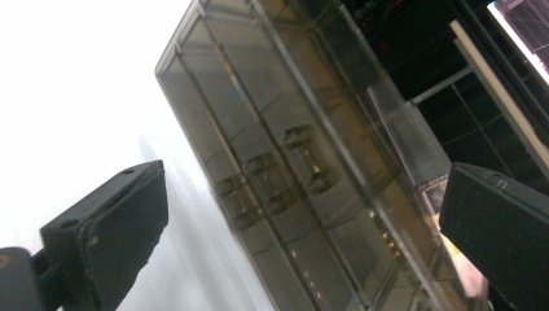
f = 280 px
The Euclidean distance from the box @ 291,161 to point 193,105 measures 8 cm.
Measured from the camera, the closer of point 128,139 and the box @ 291,161 is the box @ 291,161.
Between point 251,73 and point 193,105, the more distant from the lens is point 193,105.
Of point 153,220 and point 57,206, the more distant from the viewpoint is point 57,206.
Point 31,125 lies at roughly 14 cm from the camera.
